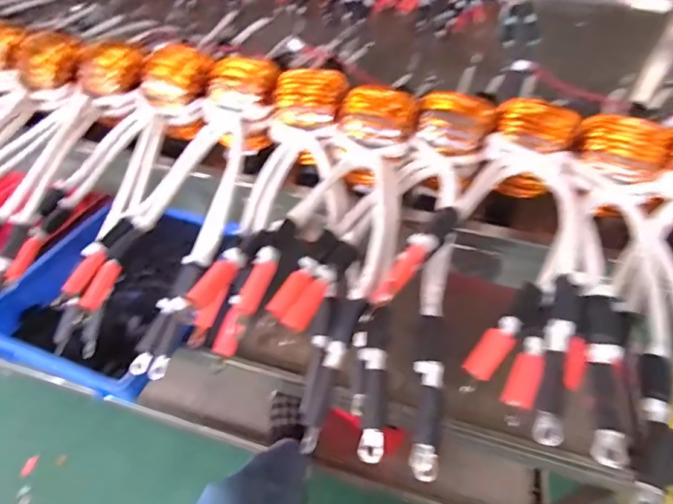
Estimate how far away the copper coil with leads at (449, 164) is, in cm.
32.4
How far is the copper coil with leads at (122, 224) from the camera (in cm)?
41.2
